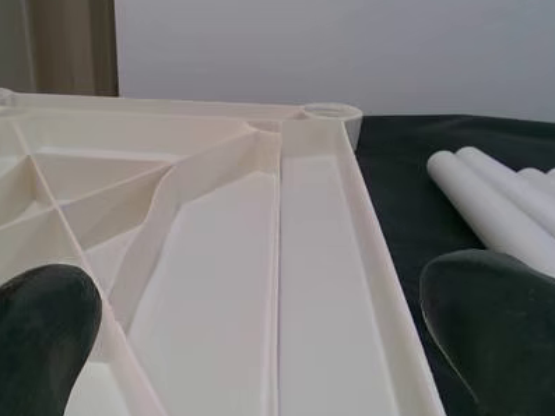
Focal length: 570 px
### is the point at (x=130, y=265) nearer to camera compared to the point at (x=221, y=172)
yes

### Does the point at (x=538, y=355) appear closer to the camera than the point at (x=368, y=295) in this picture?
yes

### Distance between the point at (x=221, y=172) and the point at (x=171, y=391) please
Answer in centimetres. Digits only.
22.1

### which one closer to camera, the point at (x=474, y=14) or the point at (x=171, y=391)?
point at (x=171, y=391)

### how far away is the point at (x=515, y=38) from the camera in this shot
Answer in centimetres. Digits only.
55.9

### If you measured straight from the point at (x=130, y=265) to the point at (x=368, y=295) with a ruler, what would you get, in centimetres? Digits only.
10.7

